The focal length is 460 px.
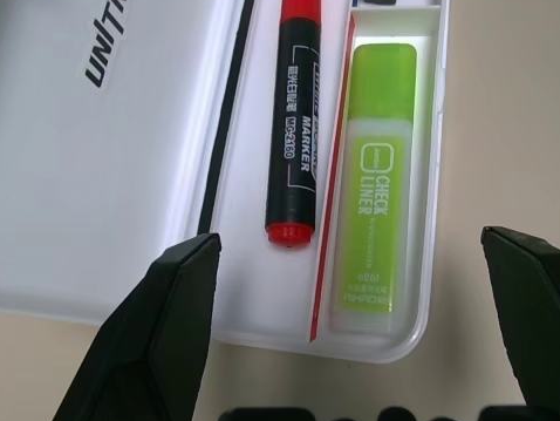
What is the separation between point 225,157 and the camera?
0.618 ft

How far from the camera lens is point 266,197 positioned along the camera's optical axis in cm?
17.9

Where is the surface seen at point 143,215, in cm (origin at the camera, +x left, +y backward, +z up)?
(4.6, -16.1, -0.2)

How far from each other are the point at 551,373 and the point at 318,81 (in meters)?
0.138

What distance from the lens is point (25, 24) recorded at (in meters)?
0.133

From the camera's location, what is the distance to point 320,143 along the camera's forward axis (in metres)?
0.184

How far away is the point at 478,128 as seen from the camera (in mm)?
175

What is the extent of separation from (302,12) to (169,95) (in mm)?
66

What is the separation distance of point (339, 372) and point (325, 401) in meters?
0.011

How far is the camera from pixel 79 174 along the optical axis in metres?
0.144

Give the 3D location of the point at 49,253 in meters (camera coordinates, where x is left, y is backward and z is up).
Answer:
(0.065, -0.135, -0.012)

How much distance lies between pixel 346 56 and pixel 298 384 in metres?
0.128

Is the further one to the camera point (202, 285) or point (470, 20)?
point (470, 20)

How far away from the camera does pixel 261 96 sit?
0.195m

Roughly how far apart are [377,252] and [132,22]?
11.5 centimetres

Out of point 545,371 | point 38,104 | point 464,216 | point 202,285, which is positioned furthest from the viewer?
point 464,216

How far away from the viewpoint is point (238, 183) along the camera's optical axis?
184 millimetres

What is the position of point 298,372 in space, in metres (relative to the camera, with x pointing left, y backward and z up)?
(-0.007, -0.159, -0.056)

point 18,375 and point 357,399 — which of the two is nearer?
point 357,399

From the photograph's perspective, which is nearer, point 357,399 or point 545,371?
point 545,371

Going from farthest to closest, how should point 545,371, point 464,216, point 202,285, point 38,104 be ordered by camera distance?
point 464,216, point 38,104, point 202,285, point 545,371

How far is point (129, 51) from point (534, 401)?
156 millimetres

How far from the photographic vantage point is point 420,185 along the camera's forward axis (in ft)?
0.554
